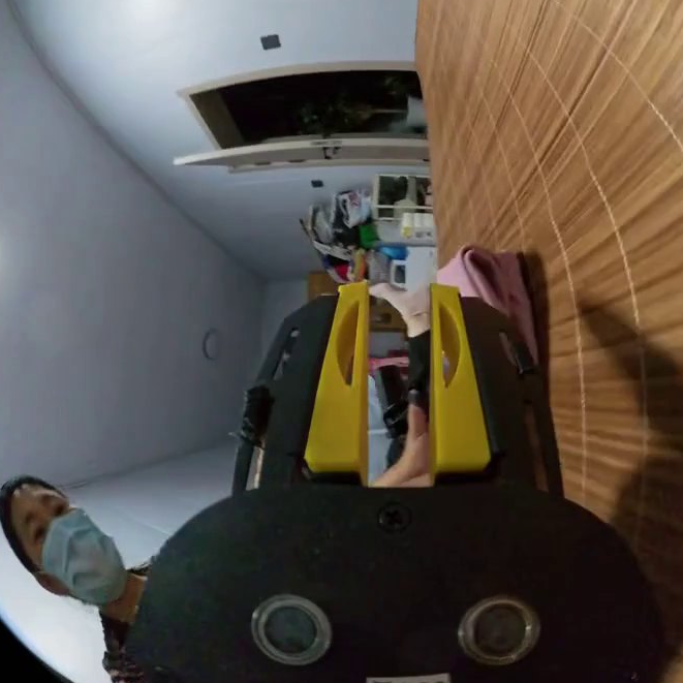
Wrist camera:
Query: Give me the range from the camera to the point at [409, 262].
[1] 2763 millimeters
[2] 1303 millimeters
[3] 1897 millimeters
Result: [1]
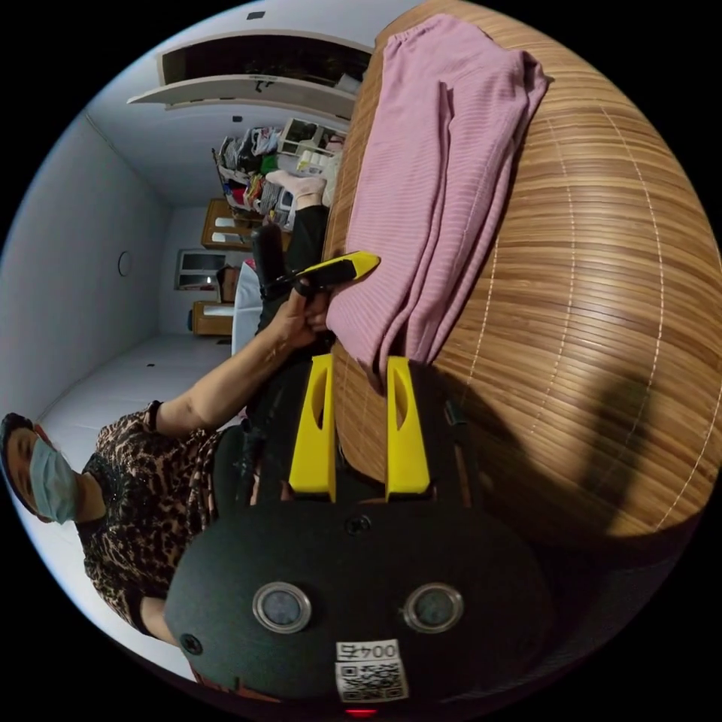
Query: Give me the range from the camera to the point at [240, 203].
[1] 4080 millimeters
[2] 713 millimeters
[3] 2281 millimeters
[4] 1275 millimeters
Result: [3]
